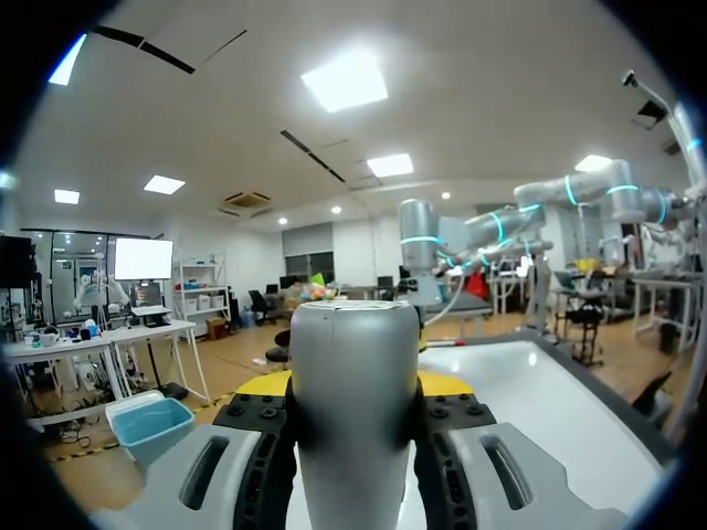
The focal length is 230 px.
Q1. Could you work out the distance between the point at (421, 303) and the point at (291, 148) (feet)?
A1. About 8.8 feet.

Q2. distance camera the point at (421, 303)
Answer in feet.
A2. About 1.9 feet.

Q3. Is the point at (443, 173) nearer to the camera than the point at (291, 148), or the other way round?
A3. The point at (291, 148).

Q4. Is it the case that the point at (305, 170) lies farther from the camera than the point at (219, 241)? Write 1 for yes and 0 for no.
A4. 0

